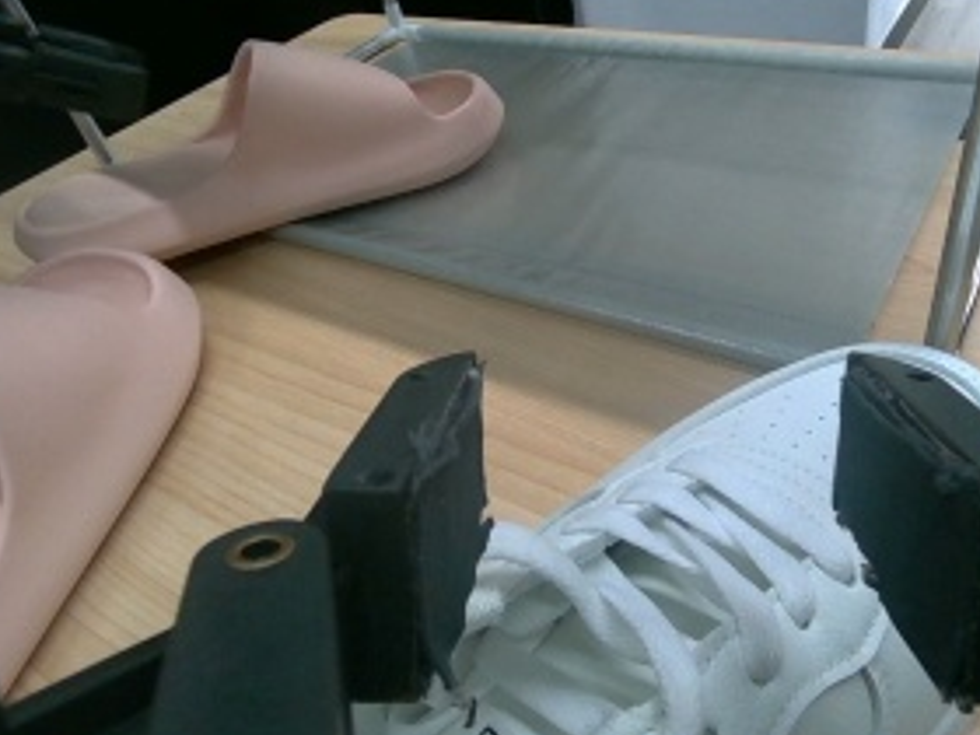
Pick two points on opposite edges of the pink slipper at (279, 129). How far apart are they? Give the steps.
Actual span: about 23.6 cm
Opposite edges: (41, 197), (472, 76)
Apparent span = sqrt((472 - 41)^2 + (197 - 76)^2) = 448 px
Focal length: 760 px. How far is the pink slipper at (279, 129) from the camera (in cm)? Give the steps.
Distance = focal length * actual span / apparent span = 760 * 23.6 / 448 = 40.0 cm
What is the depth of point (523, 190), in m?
0.406
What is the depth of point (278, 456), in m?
0.293
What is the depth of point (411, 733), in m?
0.154
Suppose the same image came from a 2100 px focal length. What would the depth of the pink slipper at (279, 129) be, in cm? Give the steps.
Distance = focal length * actual span / apparent span = 2100 * 23.6 / 448 = 110.6 cm
